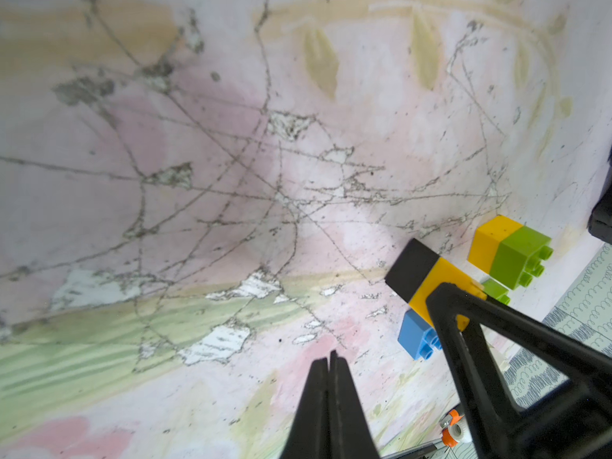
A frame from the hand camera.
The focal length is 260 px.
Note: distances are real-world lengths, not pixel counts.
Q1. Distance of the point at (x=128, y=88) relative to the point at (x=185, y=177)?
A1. Approximately 24 millimetres.

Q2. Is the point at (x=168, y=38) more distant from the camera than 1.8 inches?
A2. Yes.

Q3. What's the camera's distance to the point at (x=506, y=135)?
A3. Approximately 157 millimetres.

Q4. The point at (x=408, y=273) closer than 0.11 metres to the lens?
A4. No.

